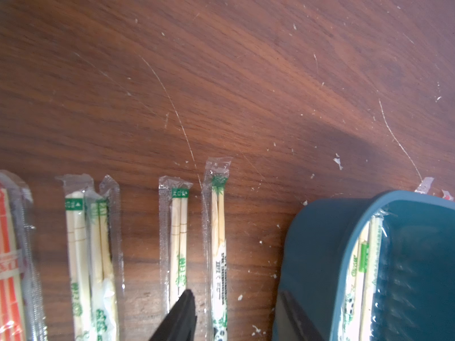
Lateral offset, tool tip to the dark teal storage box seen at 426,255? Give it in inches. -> 7.2in to the right
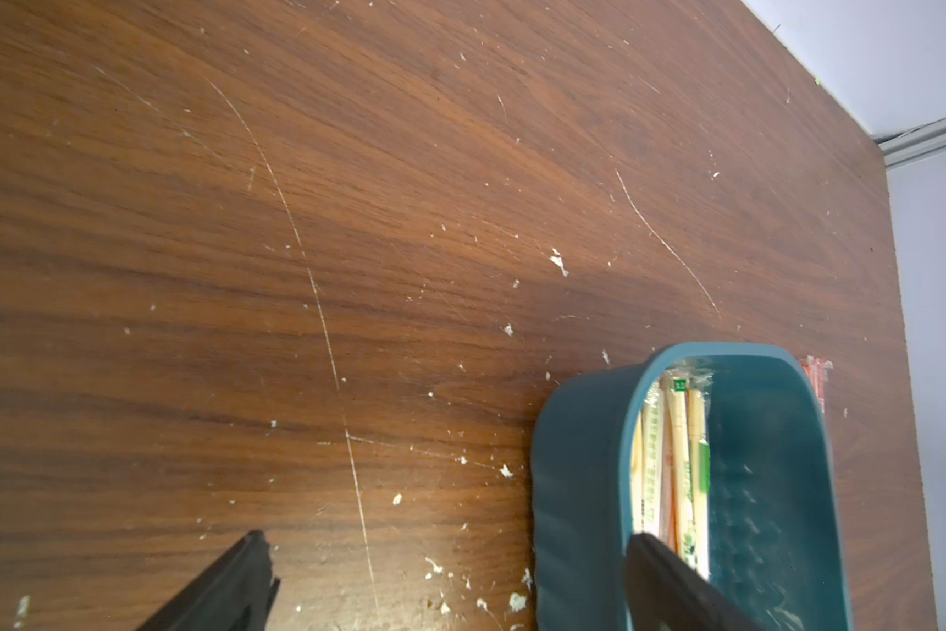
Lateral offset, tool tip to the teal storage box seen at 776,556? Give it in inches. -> 7.6in to the right
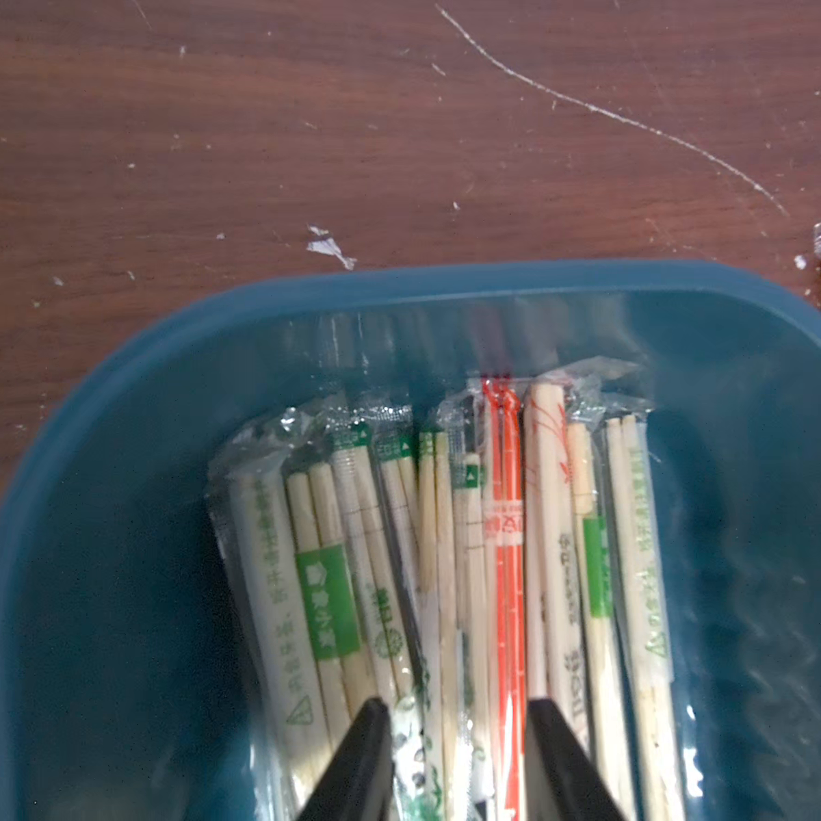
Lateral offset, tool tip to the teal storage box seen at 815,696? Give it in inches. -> 3.4in to the right
